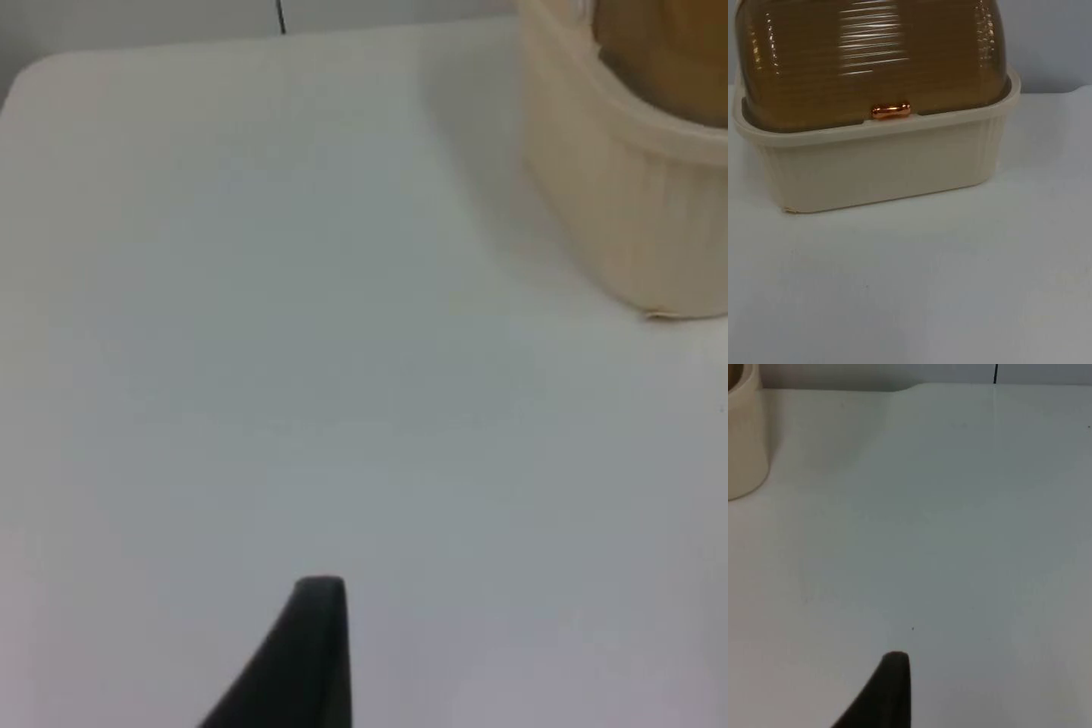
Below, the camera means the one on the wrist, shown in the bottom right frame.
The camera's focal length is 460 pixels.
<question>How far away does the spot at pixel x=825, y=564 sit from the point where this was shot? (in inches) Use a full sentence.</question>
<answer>The spot at pixel x=825, y=564 sits 19.3 inches from the camera.</answer>
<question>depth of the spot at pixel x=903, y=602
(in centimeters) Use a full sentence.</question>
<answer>The camera is separated from the spot at pixel x=903, y=602 by 45.6 centimeters.</answer>
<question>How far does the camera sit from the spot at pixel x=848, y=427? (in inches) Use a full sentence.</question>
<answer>The spot at pixel x=848, y=427 is at a depth of 26.2 inches.</answer>
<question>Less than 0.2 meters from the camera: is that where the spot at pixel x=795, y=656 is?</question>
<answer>no</answer>
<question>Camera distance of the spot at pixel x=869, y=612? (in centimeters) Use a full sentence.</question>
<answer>The spot at pixel x=869, y=612 is at a depth of 44.8 centimeters.</answer>
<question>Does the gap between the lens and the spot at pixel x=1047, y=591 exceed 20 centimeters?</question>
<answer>yes</answer>
